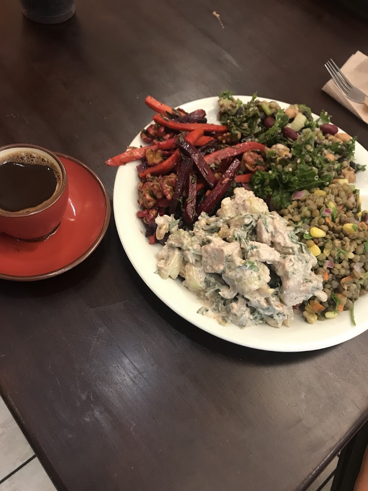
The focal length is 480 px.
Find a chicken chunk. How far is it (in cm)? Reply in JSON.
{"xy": [297, 279], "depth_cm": 38.8}
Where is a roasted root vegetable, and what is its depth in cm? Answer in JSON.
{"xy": [188, 125], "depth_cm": 47.1}
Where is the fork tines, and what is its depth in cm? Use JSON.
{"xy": [338, 76], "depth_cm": 58.5}
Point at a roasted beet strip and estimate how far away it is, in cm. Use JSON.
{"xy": [219, 188], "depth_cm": 44.5}
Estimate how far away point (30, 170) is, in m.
0.407
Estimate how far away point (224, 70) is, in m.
0.604
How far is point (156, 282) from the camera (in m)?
0.399
